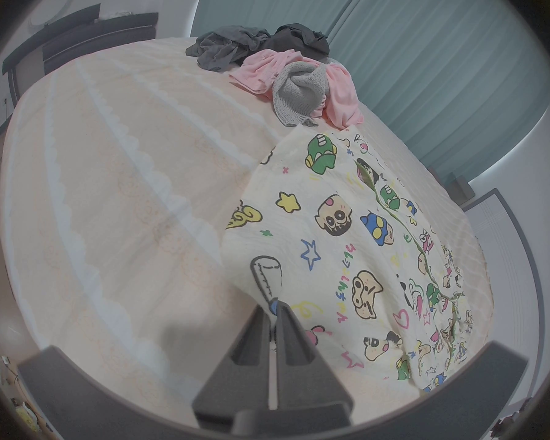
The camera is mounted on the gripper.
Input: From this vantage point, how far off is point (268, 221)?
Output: 12.2cm
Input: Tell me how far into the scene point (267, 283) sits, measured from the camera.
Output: 9.2cm
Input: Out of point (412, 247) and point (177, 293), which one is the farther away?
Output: point (412, 247)
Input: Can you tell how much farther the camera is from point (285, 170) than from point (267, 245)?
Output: 4.0cm
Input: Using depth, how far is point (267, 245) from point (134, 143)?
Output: 15.3cm
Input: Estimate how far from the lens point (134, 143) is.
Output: 10.7cm
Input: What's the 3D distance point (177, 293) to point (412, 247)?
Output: 30.1cm
